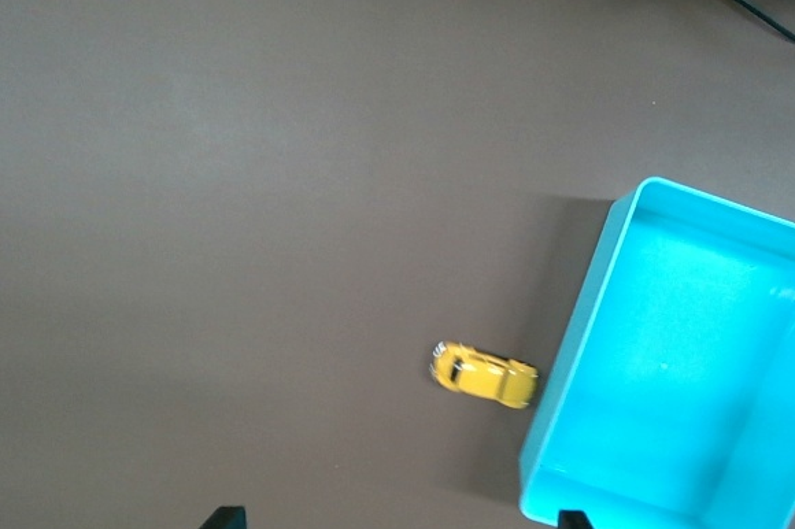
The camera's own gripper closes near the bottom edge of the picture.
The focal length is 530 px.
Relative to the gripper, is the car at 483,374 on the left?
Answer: no
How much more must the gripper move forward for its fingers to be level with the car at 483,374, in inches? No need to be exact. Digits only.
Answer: 15
